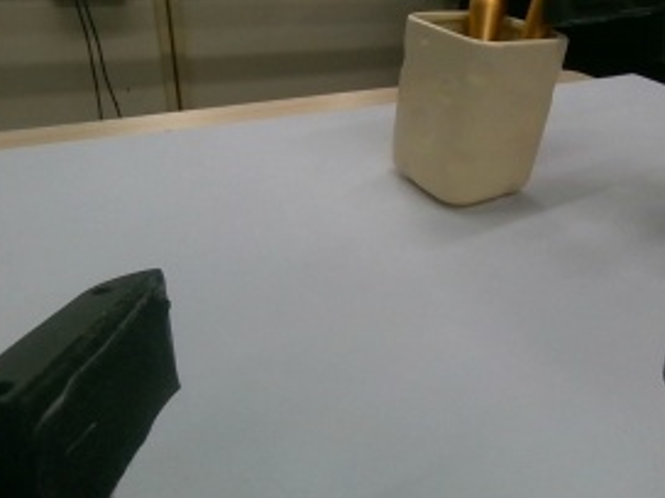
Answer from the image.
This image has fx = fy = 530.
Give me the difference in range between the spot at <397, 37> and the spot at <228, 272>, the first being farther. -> Looks like 145.6 cm.
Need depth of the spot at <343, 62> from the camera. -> I'd say 169.2 cm.
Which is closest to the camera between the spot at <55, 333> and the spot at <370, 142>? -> Looks like the spot at <55, 333>.
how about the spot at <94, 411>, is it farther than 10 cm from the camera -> No
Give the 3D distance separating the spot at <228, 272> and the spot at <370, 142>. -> 20.0 cm
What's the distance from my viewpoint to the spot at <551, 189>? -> Somewhere near 38.6 cm.
